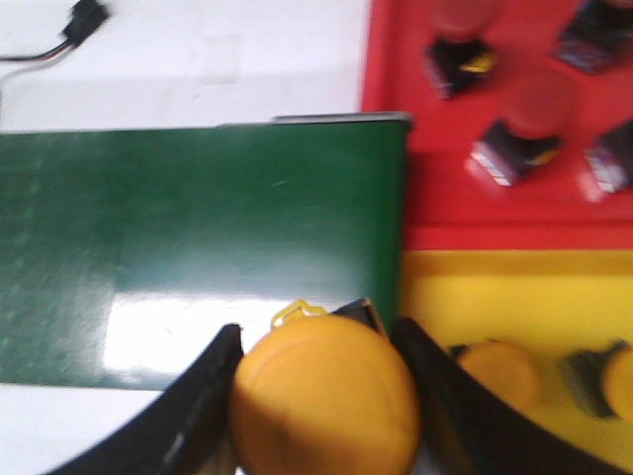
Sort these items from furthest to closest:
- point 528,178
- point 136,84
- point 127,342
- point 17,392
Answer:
point 136,84
point 17,392
point 528,178
point 127,342

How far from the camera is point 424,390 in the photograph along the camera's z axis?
0.280 feet

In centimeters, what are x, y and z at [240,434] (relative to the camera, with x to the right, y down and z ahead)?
(-1.3, 3.7, 8.8)

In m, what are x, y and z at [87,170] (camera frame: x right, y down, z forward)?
(-0.135, -0.033, 0.293)

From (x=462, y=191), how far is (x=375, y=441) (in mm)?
259

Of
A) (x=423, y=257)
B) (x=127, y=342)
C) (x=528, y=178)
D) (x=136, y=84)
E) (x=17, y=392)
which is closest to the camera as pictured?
(x=127, y=342)

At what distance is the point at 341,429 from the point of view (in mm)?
88

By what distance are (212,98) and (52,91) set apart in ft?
0.445

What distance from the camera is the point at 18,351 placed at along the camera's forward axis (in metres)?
0.276

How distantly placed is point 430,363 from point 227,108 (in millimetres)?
311

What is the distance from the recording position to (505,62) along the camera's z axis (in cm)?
34.1

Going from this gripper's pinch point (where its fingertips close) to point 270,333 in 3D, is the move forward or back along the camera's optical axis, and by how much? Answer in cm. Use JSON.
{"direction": "back", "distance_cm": 1.9}

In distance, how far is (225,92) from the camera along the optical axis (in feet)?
1.215

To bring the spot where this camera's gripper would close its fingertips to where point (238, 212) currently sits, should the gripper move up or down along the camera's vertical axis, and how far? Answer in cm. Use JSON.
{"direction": "up", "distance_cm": 4.0}

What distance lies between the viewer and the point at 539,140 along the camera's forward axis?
0.901 feet

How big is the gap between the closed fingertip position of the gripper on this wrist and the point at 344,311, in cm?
1.3

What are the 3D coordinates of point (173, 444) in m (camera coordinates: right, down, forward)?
(-0.019, 0.030, 0.068)

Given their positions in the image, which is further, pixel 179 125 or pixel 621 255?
pixel 179 125

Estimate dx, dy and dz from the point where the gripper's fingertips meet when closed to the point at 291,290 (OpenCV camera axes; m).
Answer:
(-0.015, 0.002, 0.144)

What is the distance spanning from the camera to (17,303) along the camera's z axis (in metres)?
0.282

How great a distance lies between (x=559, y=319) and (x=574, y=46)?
0.176 metres

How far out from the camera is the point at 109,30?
0.402 metres

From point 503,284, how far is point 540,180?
0.072 m

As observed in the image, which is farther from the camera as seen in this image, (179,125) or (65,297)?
(179,125)

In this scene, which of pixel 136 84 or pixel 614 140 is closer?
pixel 614 140

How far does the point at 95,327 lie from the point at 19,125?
0.704 ft

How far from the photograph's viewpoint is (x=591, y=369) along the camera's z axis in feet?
0.845
